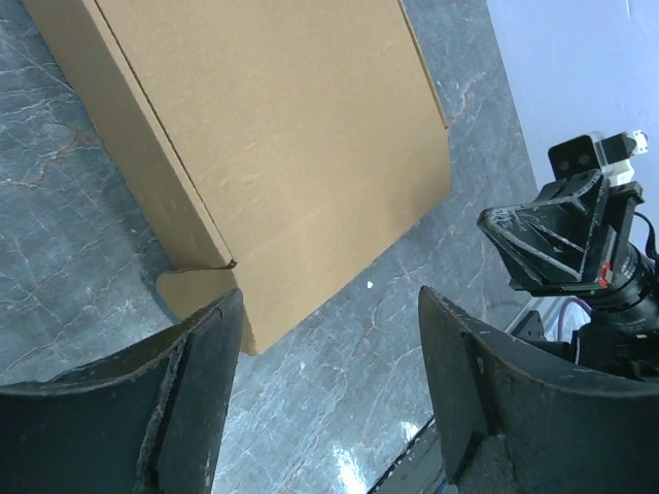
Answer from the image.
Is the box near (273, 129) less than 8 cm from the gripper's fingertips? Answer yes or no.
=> No
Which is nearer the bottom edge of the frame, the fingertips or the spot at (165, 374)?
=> The spot at (165, 374)
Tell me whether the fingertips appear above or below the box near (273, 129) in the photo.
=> Below
